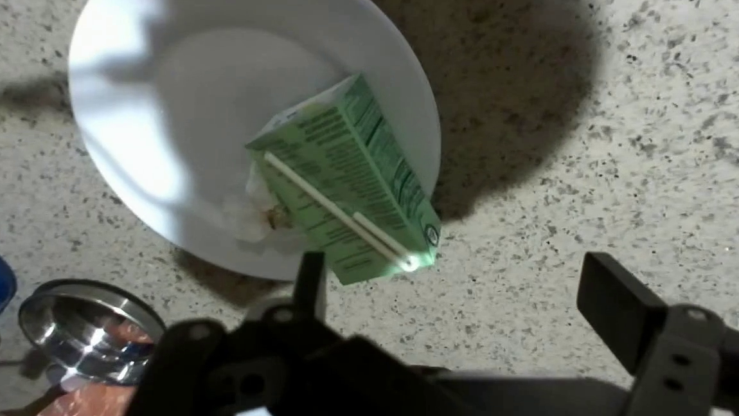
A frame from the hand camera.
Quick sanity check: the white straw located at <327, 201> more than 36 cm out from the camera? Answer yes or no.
no
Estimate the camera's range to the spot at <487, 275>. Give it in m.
0.355 m
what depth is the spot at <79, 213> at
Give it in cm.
36.7 cm
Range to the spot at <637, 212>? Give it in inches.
12.0 in
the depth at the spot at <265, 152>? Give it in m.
0.250 m
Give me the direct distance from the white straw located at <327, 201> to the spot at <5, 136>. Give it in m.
0.248 m
